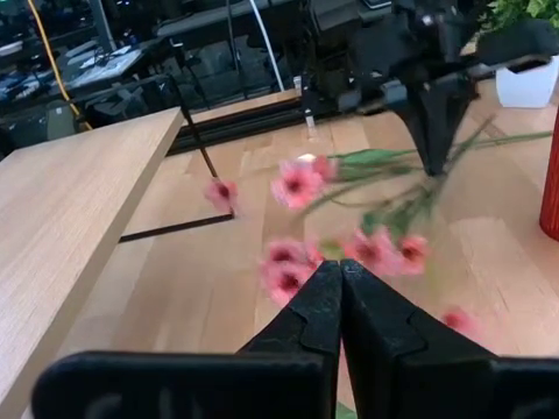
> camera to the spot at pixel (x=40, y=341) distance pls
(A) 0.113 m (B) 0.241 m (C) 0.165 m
C
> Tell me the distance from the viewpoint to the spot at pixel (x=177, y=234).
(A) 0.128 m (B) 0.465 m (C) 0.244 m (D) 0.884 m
B
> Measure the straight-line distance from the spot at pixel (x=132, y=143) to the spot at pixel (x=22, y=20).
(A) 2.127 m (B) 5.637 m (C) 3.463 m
C
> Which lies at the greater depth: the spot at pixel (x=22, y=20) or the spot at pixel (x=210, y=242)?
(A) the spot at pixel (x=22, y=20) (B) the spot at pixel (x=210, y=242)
A
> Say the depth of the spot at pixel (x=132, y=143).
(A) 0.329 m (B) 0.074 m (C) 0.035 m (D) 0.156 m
A
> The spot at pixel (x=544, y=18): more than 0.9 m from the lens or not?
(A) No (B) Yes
A
